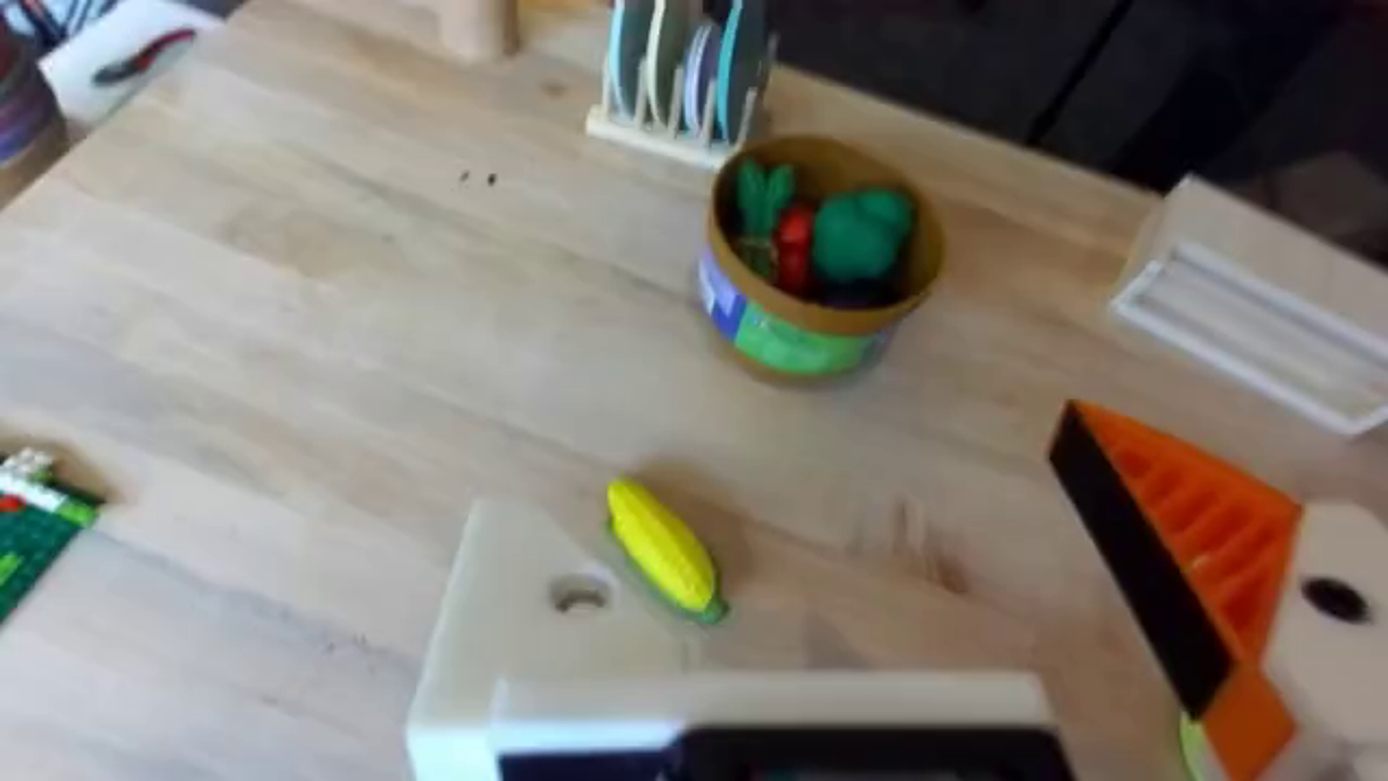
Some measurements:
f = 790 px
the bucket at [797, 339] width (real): 0.13 metres.
